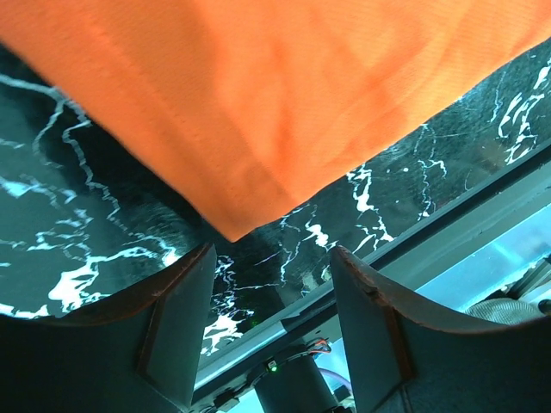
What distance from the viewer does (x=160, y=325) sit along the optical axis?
3.24 inches

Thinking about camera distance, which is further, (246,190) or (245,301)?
(245,301)

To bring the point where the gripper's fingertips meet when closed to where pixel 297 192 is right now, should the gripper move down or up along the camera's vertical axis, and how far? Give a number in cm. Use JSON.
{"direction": "up", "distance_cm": 2.7}

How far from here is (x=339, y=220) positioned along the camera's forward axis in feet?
0.673

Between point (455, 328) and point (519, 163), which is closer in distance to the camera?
point (455, 328)

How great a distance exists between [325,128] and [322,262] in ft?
0.419

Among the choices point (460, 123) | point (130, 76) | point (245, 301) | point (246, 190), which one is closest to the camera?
point (130, 76)

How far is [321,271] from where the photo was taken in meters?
0.245

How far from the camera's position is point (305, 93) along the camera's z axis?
0.116 m

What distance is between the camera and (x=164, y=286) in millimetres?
93

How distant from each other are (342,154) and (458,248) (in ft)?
0.902

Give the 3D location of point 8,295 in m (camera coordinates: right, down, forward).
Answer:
(-0.104, 0.033, 0.129)

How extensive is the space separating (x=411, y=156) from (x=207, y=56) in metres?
0.137

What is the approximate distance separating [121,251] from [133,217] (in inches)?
0.80

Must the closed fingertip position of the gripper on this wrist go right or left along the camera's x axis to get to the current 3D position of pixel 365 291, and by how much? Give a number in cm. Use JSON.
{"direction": "right", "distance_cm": 2.6}

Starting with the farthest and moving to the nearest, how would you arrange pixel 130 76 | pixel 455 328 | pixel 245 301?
1. pixel 245 301
2. pixel 130 76
3. pixel 455 328

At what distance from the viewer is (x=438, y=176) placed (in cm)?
22.3

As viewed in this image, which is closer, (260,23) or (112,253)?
(260,23)

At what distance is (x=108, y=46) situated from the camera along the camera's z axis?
0.082 metres

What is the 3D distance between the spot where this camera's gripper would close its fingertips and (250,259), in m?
0.044

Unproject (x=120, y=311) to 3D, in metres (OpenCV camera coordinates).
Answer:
(-0.035, 0.023, 0.073)

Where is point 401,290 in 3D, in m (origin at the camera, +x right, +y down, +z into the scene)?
(0.035, 0.023, 0.093)

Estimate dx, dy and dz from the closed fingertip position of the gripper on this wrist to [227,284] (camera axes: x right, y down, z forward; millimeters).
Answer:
(-27, 25, 49)

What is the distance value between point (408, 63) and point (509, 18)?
0.178 ft

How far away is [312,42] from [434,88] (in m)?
0.059

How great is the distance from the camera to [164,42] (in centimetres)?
8.6

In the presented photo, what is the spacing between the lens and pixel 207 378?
299 millimetres
